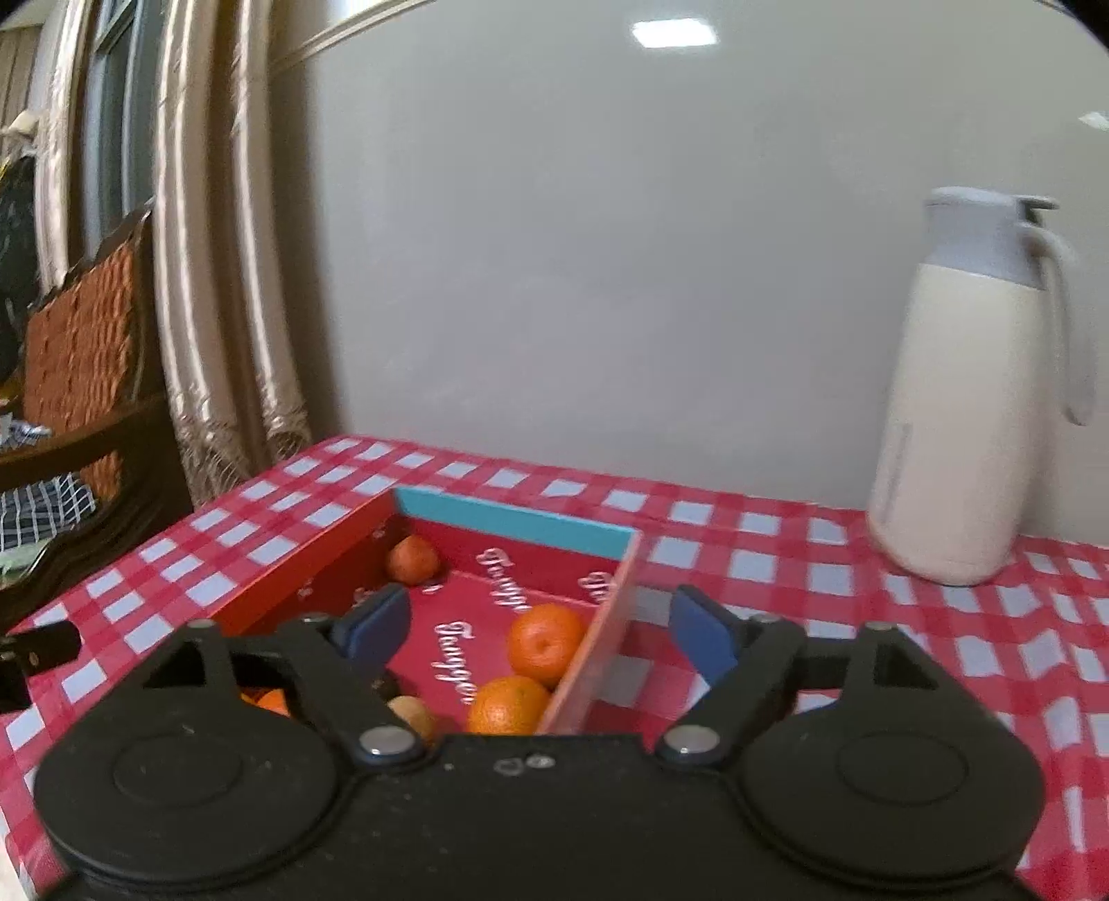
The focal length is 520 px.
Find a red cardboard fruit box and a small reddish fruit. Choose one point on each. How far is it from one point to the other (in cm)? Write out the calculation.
Red cardboard fruit box: at (517, 522), depth ≈ 30.2 cm
Small reddish fruit: at (413, 558), depth ≈ 31.6 cm
Difference across the image ≈ 7.1 cm
Depth difference = 31.6 - 30.2 = 1.4 cm
Total distance = √(difference across the image² + depth difference²) = √(7.1² + 1.4²) = 7.2 cm
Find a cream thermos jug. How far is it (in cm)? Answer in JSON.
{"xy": [971, 389], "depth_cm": 22.7}
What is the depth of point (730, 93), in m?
0.33
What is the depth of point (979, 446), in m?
0.23
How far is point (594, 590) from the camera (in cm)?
29.5
